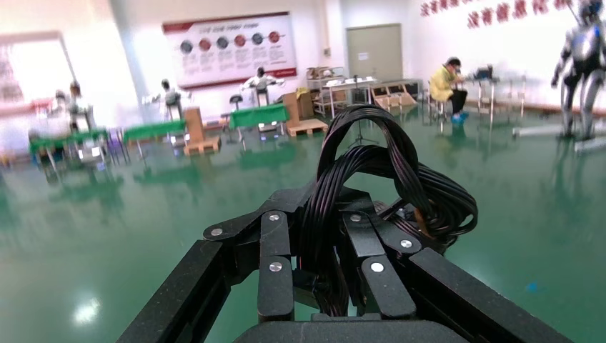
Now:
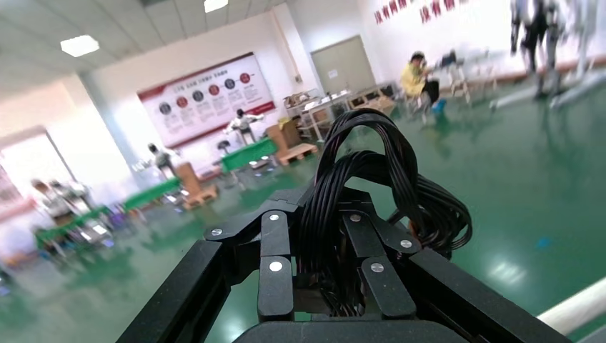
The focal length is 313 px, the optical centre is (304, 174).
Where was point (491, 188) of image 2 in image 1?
[490, 215]
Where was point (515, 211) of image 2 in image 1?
[509, 244]
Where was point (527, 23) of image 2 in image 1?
[578, 58]
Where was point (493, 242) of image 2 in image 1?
[479, 269]
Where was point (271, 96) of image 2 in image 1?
[295, 62]
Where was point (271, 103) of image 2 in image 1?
[293, 70]
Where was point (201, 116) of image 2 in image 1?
[220, 64]
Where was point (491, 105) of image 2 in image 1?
[513, 131]
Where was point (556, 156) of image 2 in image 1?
[563, 201]
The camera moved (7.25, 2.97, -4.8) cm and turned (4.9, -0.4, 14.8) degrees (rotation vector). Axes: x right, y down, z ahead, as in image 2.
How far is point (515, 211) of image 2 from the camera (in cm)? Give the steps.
Same point in image 1: (509, 244)
Lens distortion: small
Corrected for the turn = (509, 244) rotated by (-4.9, 0.4, -14.8) degrees = (530, 216)
Disparity in x = 530 − 515 = 15 px
Pixels from centre = 530 − 304 = 226 px
Depth = (focal length × move right − pixels from centre × move ahead) ÷ disparity = (313 × 7.25 − 226 × (-4.8)) ÷ 15 = (2269.25 − (-1084.8)) ÷ 15 = 3354.05 ÷ 15 = 223.6 cm
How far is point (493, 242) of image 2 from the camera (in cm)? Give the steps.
Same point in image 1: (479, 269)
Lens distortion: small
Corrected for the turn = (479, 269) rotated by (-4.9, 0.4, -14.8) degrees = (509, 249)
Disparity in x = 509 − 493 = 16 px
Pixels from centre = 509 − 304 = 205 px
Depth = (focal length × move right − pixels from centre × move ahead) ÷ disparity = (313 × 7.25 − 205 × (-4.8)) ÷ 16 = (2269.25 − (-984)) ÷ 16 = 3253.25 ÷ 16 = 203.3 cm
